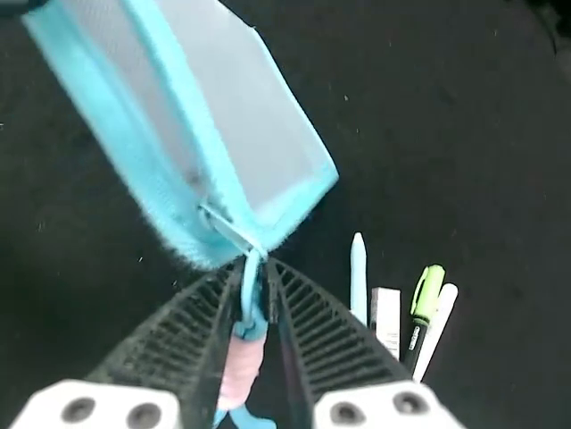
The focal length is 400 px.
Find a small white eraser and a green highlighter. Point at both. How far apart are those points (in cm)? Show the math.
Small white eraser: at (385, 317), depth: about 29.1 cm
Green highlighter: at (426, 298), depth: about 29.9 cm
Offset across the image: about 3.4 cm
Depth offset = 29.9 - 29.1 = 0.8 cm
Distance = sqrt(offset across the image^2 + depth offset^2) = sqrt(3.4^2 + 0.8^2) = 3.5 cm
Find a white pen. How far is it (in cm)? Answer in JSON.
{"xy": [440, 327], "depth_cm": 30.0}
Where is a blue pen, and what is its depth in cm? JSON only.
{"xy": [359, 276], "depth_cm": 29.8}
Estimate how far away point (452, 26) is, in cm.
37.1
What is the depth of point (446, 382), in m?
0.297
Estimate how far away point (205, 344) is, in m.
0.092
